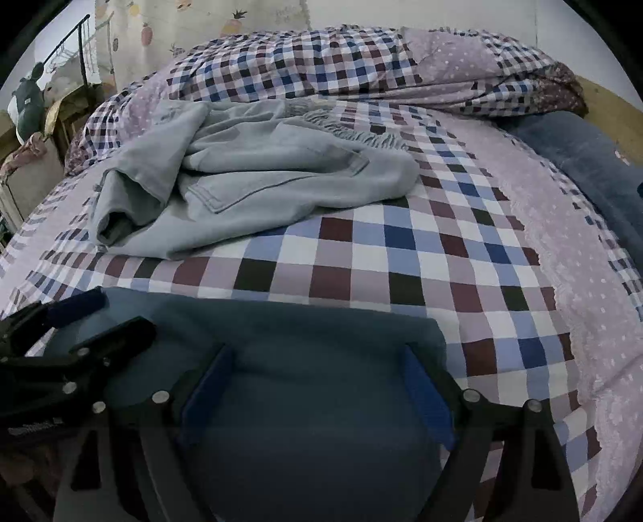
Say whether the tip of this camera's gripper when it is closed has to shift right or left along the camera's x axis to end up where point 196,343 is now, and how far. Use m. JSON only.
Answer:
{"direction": "left", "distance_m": 0.067}

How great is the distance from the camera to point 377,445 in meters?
0.088

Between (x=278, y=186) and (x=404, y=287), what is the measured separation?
129 millimetres

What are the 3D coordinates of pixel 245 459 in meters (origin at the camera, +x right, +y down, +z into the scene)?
(-0.031, 0.078, 0.083)

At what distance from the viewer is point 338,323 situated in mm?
122

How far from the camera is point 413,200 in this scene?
0.703ft

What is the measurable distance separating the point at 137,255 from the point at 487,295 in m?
0.286

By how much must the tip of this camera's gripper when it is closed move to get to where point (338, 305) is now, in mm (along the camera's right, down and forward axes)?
(11, -20, 18)

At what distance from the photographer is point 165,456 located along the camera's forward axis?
0.043 metres

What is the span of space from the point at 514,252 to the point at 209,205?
0.927 ft

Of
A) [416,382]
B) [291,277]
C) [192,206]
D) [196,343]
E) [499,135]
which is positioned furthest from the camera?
[499,135]

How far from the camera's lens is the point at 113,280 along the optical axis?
0.536ft

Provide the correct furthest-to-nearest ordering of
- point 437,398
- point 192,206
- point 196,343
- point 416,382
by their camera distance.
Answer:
point 192,206, point 196,343, point 416,382, point 437,398

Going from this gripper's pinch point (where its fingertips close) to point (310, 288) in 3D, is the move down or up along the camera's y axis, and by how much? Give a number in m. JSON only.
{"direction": "up", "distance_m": 0.030}

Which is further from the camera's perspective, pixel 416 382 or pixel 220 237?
pixel 220 237

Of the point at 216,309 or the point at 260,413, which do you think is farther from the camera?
the point at 216,309

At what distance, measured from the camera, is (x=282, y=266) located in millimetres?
164

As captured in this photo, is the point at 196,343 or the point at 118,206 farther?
the point at 118,206

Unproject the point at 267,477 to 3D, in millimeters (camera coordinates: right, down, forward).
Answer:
(-21, 84, 78)

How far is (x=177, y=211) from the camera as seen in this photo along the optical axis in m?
0.193

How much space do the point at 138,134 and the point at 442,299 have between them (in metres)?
0.844

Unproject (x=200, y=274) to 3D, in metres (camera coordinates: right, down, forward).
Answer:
(-0.081, -0.003, 0.160)

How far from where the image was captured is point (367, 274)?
0.533 ft

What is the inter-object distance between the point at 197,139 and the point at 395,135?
0.819 feet

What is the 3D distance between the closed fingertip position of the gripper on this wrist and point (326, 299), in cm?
3.2

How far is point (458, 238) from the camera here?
0.616ft

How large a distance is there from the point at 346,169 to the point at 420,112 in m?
0.444
